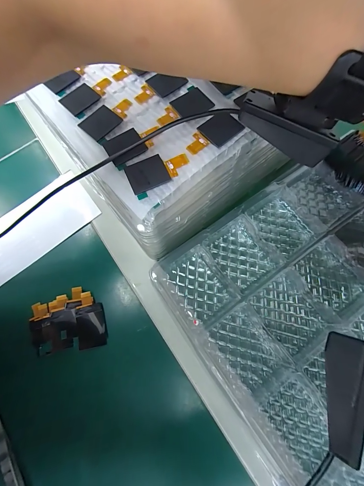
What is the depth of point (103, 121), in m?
0.209
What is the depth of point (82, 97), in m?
0.221
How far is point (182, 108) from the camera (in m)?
0.211
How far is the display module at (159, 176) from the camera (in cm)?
19.2
